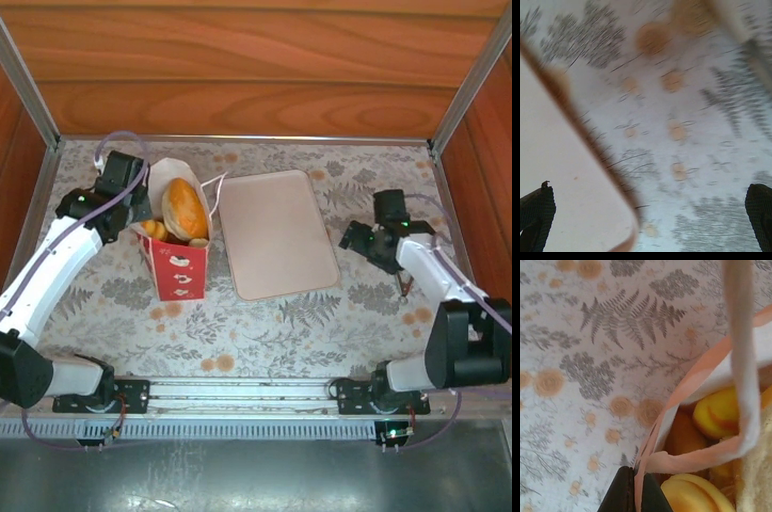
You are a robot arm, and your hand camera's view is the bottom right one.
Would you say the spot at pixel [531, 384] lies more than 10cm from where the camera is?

yes

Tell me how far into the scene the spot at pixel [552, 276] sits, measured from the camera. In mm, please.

390

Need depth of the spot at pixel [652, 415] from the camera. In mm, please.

330

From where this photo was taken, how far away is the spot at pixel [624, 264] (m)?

0.401

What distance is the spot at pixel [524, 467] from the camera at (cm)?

30.3

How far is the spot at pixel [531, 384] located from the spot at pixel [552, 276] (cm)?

18.1

